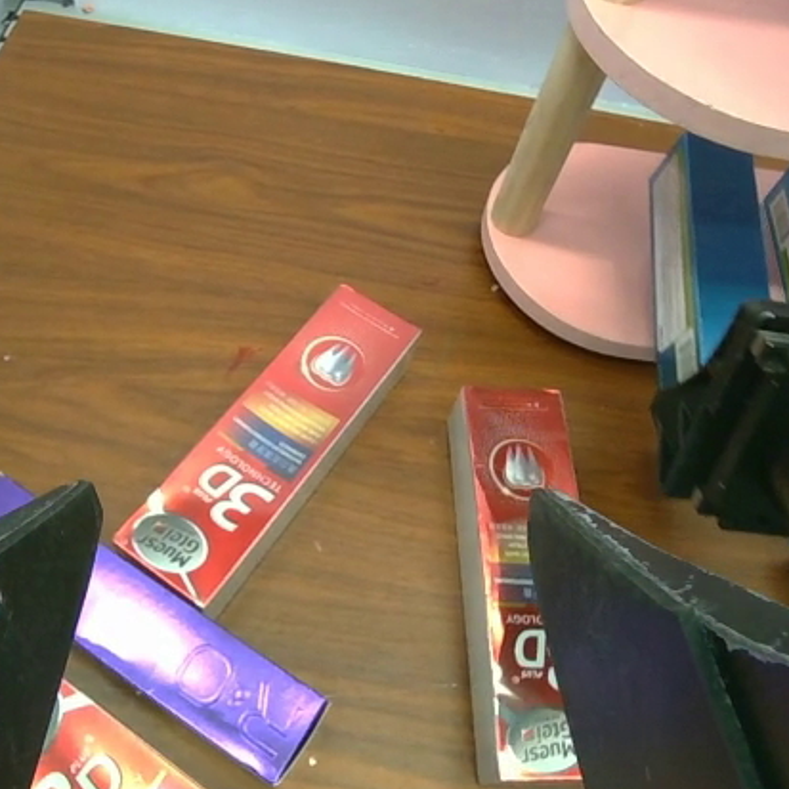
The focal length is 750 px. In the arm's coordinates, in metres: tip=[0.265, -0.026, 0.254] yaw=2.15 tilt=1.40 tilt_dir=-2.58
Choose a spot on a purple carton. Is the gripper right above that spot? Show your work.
Purple carton: pixel (239, 702)
Going straight down, the gripper lands at: (284, 688)
Error right in the image ≈ -0.018 m
Error up in the image ≈ -0.006 m
Image right, in the arm's axes = (cos(yaw), sin(yaw)) = (cos(2.15), sin(2.15)) = (-0.547, 0.837)
Image up, in the arm's axes = (-sin(yaw), cos(yaw)) = (-0.837, -0.547)
Move = error right × image right + error up × image up = -0.018 × (-0.547, 0.837) + (-0.006) × (-0.837, -0.547) = (0.015, -0.012) m
New position = tip + move = (0.265, -0.026) + (0.015, -0.012) = (0.280, -0.038) m
Length of the move = √(0.015² + (-0.012)²) = 0.019 m
Lined up (within 0.02 m)? 0.019 < 0.02, so yes
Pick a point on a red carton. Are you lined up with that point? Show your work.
Red carton: pixel (222, 507)
Going straight down, the gripper lands at: (284, 688)
Error right in the image ≈ -0.033 m
Error up in the image ≈ 0.083 m
Image right, in the arm's axes = (cos(yaw), sin(yaw)) = (cos(2.15), sin(2.15)) = (-0.547, 0.837)
Image up, in the arm's axes = (-sin(yaw), cos(yaw)) = (-0.837, -0.547)
Move = error right × image right + error up × image up = -0.033 × (-0.547, 0.837) + 0.083 × (-0.837, -0.547) = (-0.051, -0.073) m
New position = tip + move = (0.265, -0.026) + (-0.051, -0.073) = (0.214, -0.099) m
Length of the move = √((-0.051)² + (-0.073)²) = 0.089 m
Lined up (within 0.02 m)? 0.089 ≥ 0.02, so no
